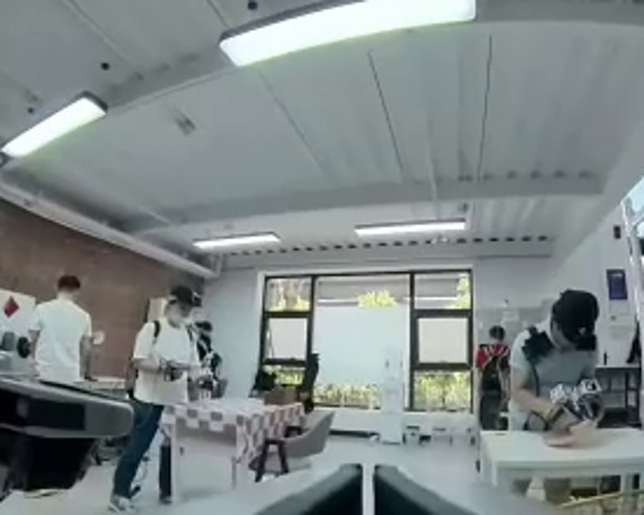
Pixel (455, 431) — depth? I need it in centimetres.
The range from the camera to pixel (455, 431) is 430.5 centimetres.
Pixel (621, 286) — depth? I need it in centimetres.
The range from the camera to pixel (621, 286) is 395.5 centimetres.
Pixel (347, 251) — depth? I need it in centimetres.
The range from the camera to pixel (347, 251) is 506.9 centimetres.
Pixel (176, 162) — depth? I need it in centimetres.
The range from the camera to pixel (176, 162) is 342.8 centimetres.
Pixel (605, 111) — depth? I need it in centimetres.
The range from the camera to pixel (605, 111) is 208.5 centimetres.
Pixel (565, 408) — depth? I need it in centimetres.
The range from the camera to pixel (565, 408) is 121.8 centimetres.
